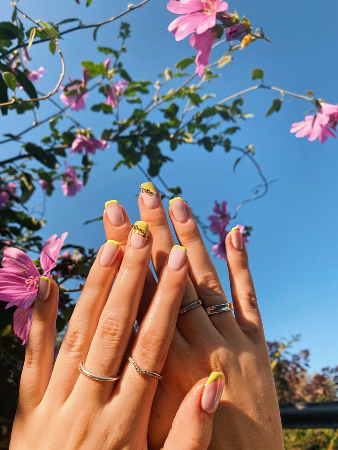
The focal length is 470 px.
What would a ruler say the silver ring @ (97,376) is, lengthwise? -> It measures roughly 1.9 centimeters.
